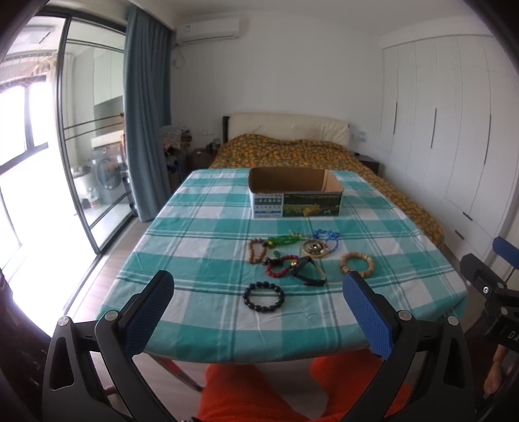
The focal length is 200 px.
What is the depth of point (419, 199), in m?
1.841
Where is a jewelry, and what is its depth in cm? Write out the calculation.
Position in the image: (265, 284)
Edges: (242, 296), (284, 296)
Span in pixels = 284 − 242 = 42 px
Real span ≈ 7.6 cm
Depth = focal length × real span ÷ span in pixels = 200 × 7.6 ÷ 42 = 36.2 cm
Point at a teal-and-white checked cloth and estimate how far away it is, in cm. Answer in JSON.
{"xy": [197, 239], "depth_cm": 50.1}
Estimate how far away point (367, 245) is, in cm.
47.4
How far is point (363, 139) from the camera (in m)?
2.639
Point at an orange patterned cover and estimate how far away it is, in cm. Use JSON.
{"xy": [249, 151], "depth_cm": 224.4}
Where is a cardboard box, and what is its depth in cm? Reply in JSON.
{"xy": [300, 198], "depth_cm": 56.6}
